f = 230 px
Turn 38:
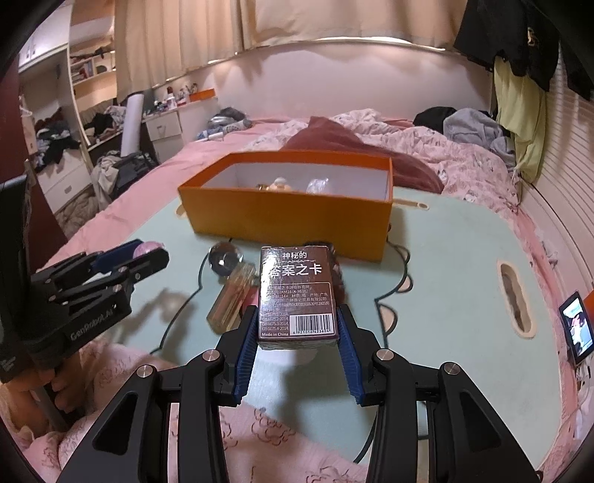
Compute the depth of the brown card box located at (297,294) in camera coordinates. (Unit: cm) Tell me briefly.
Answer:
Roughly 11.6 centimetres.
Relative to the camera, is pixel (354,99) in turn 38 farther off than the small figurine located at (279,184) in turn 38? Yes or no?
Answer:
yes
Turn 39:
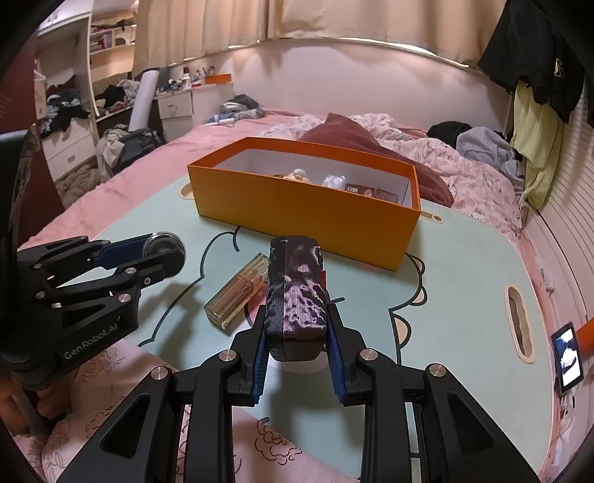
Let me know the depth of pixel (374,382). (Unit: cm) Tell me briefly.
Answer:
Maybe 6.4 centimetres.
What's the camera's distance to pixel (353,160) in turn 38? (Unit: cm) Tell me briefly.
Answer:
About 27.2 centimetres from the camera.
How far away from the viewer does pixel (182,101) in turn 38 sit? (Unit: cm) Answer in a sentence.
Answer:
It's about 115.1 centimetres away.
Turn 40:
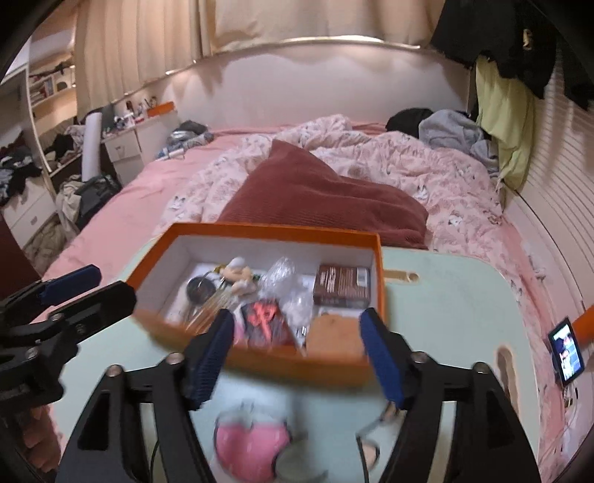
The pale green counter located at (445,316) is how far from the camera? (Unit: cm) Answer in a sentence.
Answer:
The pale green counter located at (445,316) sits about 20.4 centimetres away.
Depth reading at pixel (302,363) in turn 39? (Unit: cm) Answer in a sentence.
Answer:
The depth is 13.9 centimetres.
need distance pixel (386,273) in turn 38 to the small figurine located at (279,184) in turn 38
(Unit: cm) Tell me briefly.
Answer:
~17.9 centimetres
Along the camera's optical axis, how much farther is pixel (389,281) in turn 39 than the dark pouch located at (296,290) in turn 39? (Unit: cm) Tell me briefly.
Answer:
Roughly 9.2 centimetres.
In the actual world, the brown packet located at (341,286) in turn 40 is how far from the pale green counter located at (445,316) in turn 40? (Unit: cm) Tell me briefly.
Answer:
Around 12.4 centimetres, point to point.
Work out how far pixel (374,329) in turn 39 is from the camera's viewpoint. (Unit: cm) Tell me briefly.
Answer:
Depth: 15.8 centimetres.
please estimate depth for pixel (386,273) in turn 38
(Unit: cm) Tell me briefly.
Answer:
Estimated at 20.4 centimetres.
